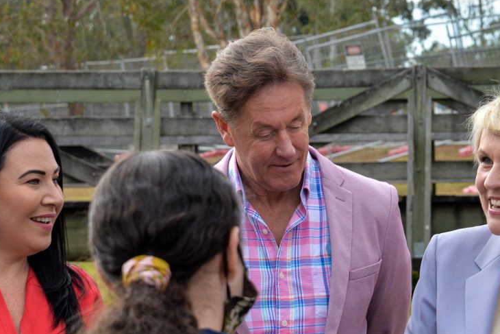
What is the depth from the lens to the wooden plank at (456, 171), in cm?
818.0
